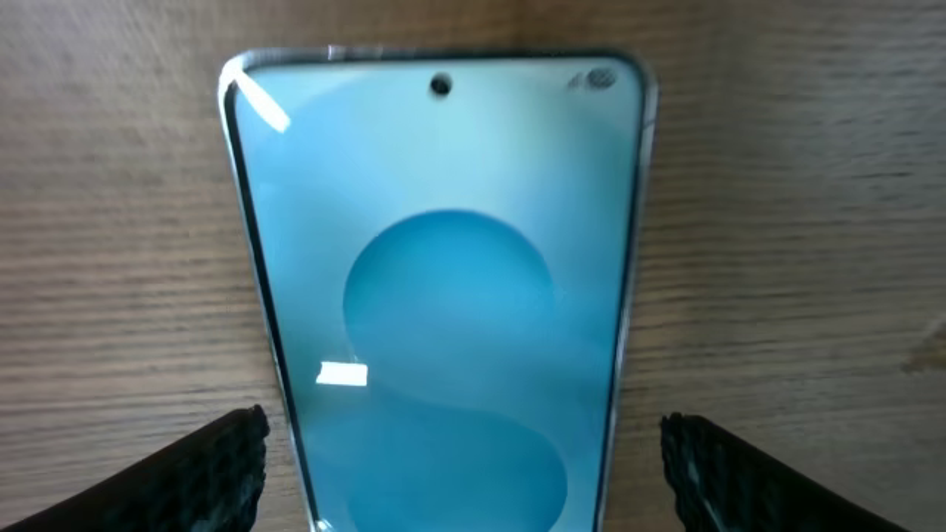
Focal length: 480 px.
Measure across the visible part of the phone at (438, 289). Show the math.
Actual size ≈ 7.4 cm
Edge pixels: (259, 289), (628, 289)
Size in the image = 628 - 259 = 369 px
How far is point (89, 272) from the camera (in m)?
0.091
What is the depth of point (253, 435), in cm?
9.6
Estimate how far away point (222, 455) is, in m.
0.082
